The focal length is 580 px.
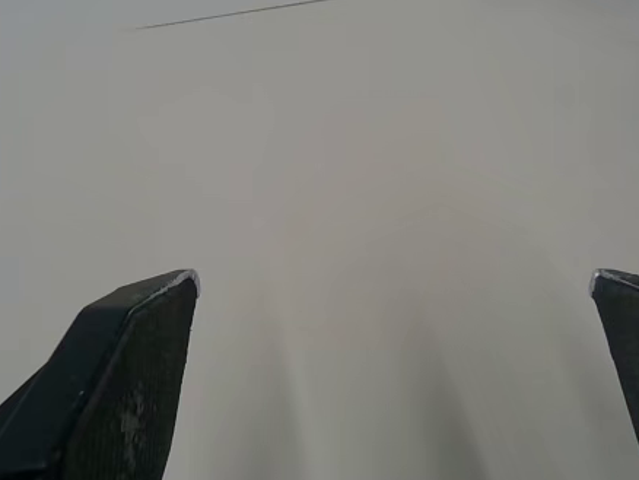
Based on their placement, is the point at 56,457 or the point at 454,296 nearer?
the point at 56,457

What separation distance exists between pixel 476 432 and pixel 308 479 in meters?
0.042

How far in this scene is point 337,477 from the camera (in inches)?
5.38

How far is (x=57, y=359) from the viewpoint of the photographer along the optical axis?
0.066m

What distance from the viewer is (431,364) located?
152 mm

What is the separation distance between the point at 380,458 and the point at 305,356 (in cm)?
3.4

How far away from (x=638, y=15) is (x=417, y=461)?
0.745 feet

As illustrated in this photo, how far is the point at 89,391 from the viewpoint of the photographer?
62 mm

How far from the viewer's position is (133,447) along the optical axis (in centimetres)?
7.2

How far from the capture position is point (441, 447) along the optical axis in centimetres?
13.8

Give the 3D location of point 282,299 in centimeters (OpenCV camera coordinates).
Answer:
(-1.1, 1.7, 16.9)

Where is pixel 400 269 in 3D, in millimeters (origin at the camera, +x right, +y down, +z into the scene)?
(24, 9, 172)

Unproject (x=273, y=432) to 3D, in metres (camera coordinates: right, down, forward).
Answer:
(-0.011, 0.048, 0.144)

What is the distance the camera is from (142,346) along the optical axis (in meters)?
0.075

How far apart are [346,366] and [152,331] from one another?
8.4 cm

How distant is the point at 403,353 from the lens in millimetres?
155

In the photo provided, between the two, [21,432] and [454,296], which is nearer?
[21,432]

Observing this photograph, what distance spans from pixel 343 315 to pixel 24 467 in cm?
11.4

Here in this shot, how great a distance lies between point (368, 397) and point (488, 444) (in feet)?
0.103

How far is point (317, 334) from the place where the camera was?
0.161 meters
